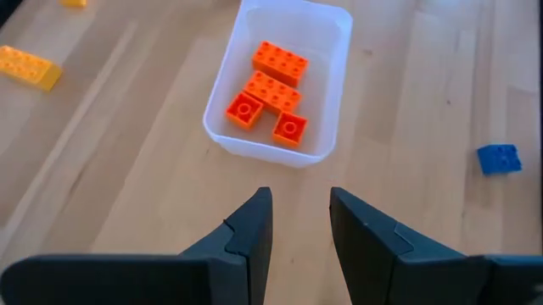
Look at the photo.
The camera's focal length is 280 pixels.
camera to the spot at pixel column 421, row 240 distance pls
About 66 millimetres.

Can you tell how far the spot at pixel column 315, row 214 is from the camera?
About 304 millimetres.

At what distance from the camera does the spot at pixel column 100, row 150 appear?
About 312 millimetres.

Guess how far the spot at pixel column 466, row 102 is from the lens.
About 365 millimetres.

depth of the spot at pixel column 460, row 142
About 345 millimetres.

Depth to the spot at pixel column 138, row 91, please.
About 339 millimetres.

